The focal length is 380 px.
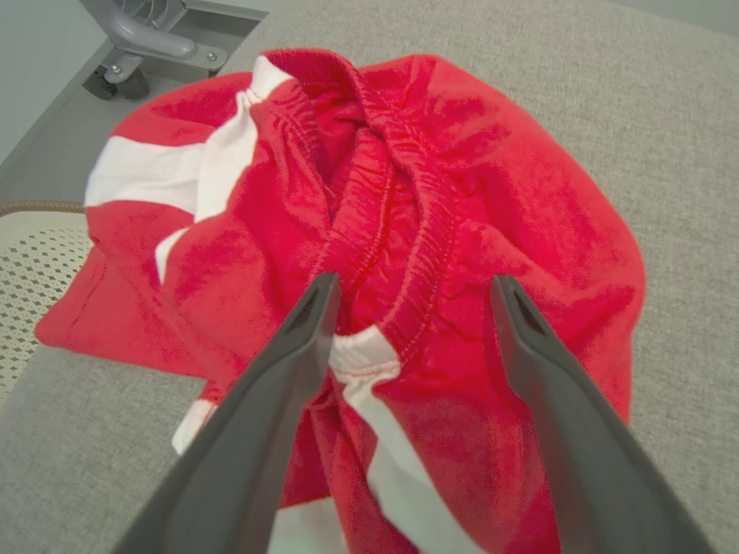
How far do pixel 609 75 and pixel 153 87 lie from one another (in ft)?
2.79

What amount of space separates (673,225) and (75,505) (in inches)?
10.13

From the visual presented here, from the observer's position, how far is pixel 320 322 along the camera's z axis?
0.09 metres

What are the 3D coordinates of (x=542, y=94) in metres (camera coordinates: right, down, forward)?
(0.086, -0.092, 0.177)

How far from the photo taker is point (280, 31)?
0.24m

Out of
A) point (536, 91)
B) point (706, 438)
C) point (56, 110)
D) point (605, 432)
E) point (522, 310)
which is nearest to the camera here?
point (605, 432)

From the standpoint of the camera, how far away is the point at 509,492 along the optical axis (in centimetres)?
9.5

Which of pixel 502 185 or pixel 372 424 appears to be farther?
pixel 502 185

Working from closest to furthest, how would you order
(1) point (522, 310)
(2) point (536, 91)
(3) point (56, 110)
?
(1) point (522, 310)
(2) point (536, 91)
(3) point (56, 110)

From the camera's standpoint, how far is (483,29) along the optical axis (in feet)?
0.66

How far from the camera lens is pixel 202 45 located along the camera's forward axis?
2.318 feet

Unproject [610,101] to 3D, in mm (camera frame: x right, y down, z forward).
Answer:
(119, -87, 170)

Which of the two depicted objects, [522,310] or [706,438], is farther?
[706,438]

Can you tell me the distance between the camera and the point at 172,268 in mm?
124

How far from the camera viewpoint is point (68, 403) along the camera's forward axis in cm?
16.0

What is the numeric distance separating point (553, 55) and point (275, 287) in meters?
0.19

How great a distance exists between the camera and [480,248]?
114 millimetres

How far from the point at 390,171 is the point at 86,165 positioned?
0.82m

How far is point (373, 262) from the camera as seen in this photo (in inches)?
4.59

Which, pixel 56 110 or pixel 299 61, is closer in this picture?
pixel 299 61

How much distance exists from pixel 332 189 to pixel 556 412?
10.9 centimetres

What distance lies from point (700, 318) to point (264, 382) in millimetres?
155

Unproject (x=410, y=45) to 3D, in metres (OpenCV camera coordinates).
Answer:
(0.023, -0.130, 0.203)
